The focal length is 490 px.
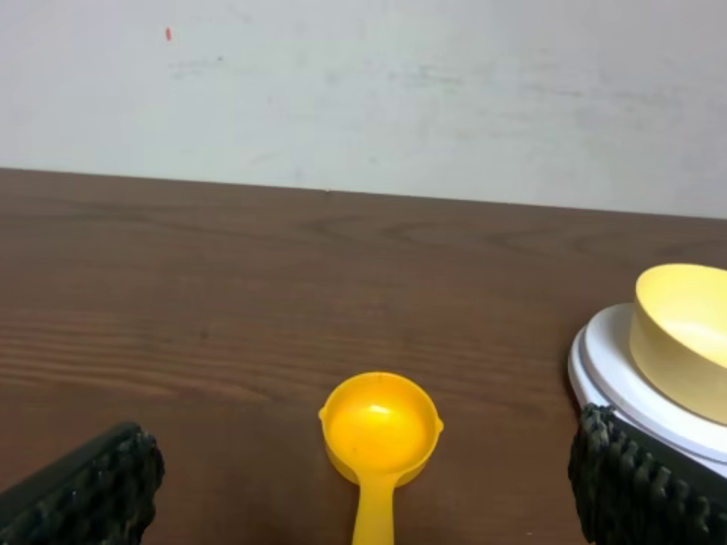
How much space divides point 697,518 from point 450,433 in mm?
247

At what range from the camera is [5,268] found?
413mm

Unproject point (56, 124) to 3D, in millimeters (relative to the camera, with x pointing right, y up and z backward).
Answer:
(-355, 171, -566)

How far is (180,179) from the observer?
600 mm

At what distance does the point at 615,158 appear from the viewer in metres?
0.59

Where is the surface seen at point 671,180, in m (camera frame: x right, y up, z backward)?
(0.383, 0.114, -0.605)

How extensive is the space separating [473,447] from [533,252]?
275 millimetres

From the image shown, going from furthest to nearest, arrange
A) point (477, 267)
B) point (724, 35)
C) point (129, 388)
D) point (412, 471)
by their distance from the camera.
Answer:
point (724, 35) → point (477, 267) → point (129, 388) → point (412, 471)

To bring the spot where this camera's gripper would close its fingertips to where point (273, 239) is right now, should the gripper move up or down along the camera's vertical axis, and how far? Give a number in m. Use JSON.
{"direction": "up", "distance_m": 0.066}

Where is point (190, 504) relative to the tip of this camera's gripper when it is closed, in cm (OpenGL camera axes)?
(-8.8, -8.5, -15.4)

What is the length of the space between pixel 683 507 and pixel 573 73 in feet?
1.87

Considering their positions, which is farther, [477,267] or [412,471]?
[477,267]

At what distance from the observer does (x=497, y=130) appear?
57.2 cm

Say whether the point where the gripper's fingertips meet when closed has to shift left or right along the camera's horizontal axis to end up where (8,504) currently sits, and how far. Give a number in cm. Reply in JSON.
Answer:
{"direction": "left", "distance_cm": 4.4}

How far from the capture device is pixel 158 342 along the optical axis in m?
0.35

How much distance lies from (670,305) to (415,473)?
214 millimetres

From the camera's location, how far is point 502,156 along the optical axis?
1.930ft

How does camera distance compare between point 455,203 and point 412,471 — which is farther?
point 455,203

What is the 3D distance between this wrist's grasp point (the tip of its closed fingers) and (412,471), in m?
0.17

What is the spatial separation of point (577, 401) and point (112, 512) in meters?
0.32

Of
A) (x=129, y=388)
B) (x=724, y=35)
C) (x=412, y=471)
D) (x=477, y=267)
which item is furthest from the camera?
(x=724, y=35)

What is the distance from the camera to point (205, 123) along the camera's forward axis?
565 millimetres

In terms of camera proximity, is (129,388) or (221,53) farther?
(221,53)

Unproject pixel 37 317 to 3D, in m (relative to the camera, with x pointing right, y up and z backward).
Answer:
(-0.243, -0.033, -0.365)

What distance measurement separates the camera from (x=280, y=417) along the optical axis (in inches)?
11.90

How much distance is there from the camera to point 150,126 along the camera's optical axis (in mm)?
567

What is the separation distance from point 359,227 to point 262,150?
0.523 feet
